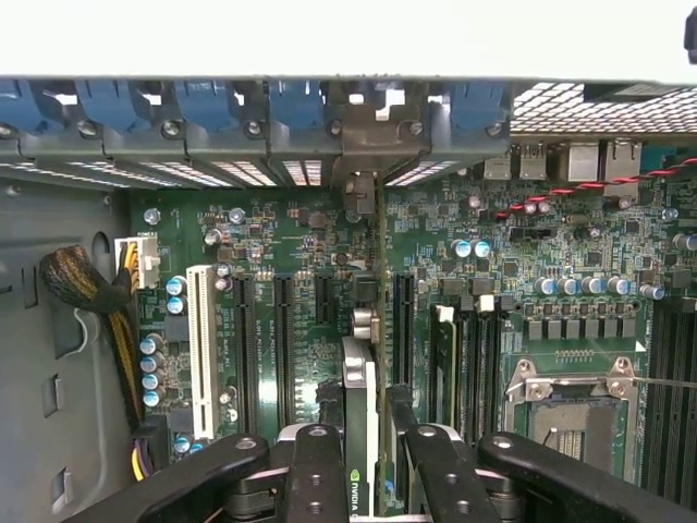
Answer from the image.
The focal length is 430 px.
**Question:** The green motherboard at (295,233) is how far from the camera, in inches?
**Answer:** 8.5 in

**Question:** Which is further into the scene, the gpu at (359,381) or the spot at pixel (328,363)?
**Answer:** the spot at pixel (328,363)

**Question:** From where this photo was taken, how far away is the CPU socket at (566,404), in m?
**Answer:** 0.232 m

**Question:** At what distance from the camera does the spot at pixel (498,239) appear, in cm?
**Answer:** 22.3 cm

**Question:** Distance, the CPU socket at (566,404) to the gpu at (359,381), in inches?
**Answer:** 5.7 in

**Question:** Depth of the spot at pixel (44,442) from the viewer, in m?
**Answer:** 0.155 m

